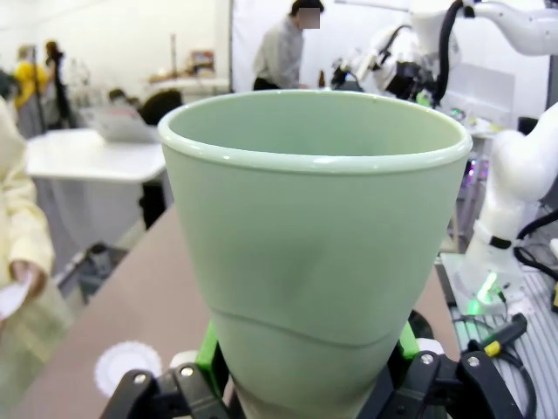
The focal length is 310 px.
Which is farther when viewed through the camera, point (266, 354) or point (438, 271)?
point (438, 271)

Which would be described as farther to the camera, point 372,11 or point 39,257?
point 372,11

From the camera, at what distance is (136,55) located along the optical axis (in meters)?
3.904

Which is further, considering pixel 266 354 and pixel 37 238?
pixel 37 238

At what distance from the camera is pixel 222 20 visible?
327.2cm

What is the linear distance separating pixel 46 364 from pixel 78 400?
0.301 feet

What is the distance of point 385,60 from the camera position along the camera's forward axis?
0.586 m

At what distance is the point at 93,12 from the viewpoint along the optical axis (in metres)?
3.506

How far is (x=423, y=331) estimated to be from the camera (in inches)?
17.02

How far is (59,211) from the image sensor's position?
1323 mm

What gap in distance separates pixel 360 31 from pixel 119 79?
3720 mm

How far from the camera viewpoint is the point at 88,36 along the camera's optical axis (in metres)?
3.729

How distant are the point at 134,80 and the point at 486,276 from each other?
501.1cm

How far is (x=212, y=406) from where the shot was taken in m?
0.082

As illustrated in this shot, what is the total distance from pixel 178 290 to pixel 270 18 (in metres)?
2.634

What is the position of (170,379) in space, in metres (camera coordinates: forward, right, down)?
(0.090, -0.037, 0.050)

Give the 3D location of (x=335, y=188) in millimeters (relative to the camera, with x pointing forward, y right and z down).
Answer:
(51, 8, -6)

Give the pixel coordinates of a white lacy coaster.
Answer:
[126,367]
